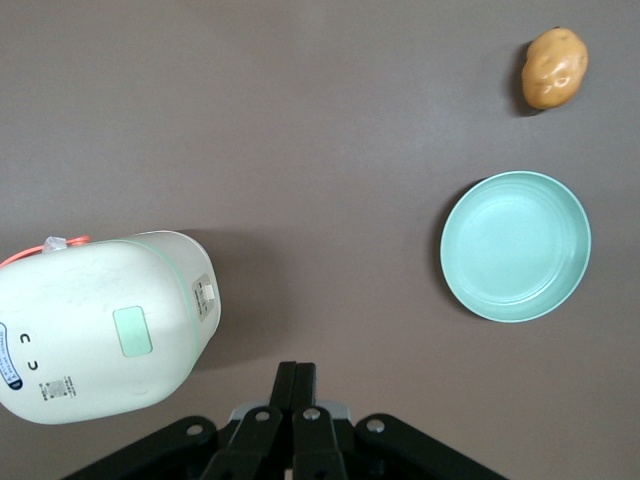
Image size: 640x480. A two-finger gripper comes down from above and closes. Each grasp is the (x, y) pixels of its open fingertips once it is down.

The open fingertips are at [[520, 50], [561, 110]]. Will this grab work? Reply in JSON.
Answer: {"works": true}

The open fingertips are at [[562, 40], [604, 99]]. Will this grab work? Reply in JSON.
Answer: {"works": false, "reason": "finger_hits_object"}

